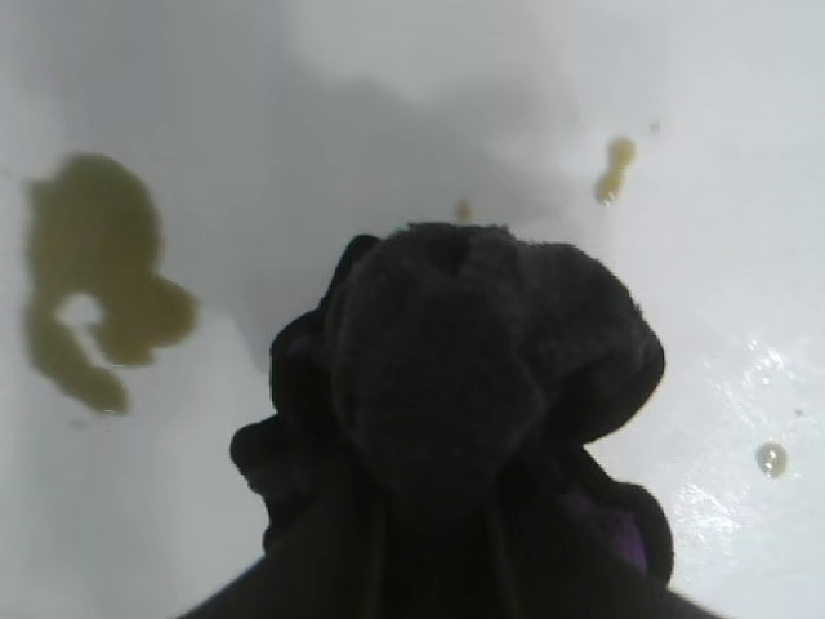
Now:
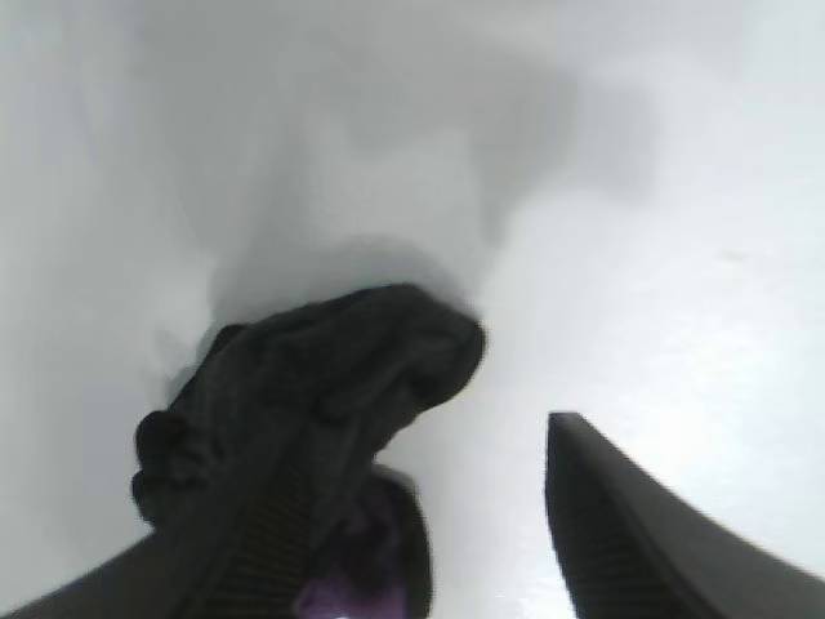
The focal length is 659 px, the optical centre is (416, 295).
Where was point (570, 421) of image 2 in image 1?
on the gripper
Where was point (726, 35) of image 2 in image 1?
out of view
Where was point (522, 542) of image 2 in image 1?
hidden
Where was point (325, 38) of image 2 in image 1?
out of view
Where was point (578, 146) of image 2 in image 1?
[467, 58]
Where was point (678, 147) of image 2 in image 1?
[563, 42]
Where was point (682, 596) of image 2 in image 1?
on the gripper
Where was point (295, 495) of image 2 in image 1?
on the gripper
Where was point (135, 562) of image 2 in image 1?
on the gripper
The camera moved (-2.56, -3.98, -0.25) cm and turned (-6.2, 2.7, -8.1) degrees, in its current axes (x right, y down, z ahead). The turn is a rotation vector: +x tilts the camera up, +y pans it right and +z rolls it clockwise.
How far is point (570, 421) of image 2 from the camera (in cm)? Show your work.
In image 1: it moves with the camera, so can't triangulate
Depth ≈ 11.3 cm
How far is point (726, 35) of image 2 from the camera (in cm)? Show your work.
In image 1: out of view, so can't triangulate
Depth ≈ 15.9 cm
